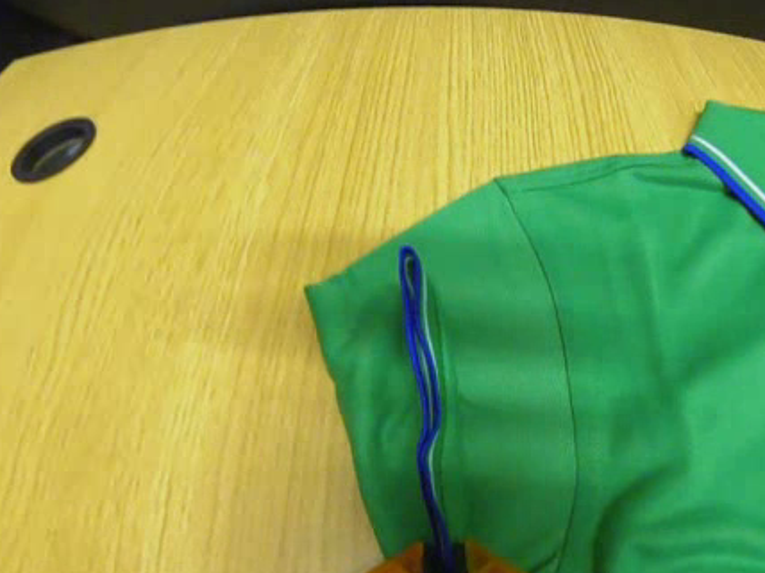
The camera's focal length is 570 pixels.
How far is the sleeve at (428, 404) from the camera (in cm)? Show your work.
True size ≈ 7.1 cm
Edges: (346, 428), (567, 366)
Size in pixels = √((567 − 346)² + (428 − 366)²) = 230 px
Depth = focal length × true size / size in pixels = 570 × 7.1 / 230 = 17.6 cm
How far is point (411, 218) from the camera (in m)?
0.213
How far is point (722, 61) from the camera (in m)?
0.287
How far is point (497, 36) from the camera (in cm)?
28.9
